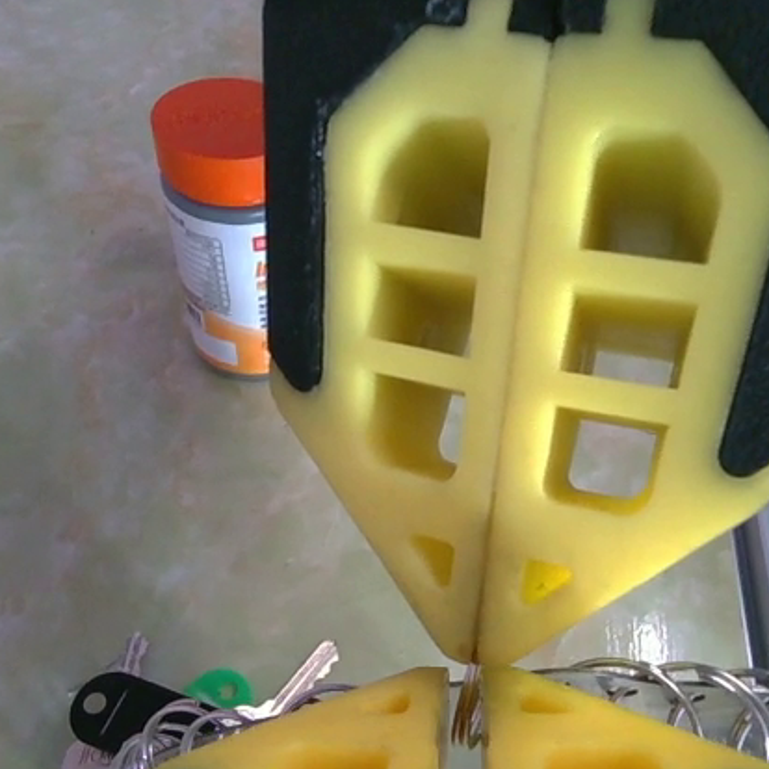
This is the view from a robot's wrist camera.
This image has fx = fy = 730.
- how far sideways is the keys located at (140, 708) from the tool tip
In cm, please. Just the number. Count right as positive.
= -9.7
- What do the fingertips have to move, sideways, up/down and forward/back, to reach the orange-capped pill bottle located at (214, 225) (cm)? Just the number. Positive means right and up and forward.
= [-8.7, 1.1, 18.2]
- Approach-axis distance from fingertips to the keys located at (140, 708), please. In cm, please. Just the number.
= 7.8
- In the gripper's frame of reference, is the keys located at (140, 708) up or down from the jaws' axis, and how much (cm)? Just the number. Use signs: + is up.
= -10.7
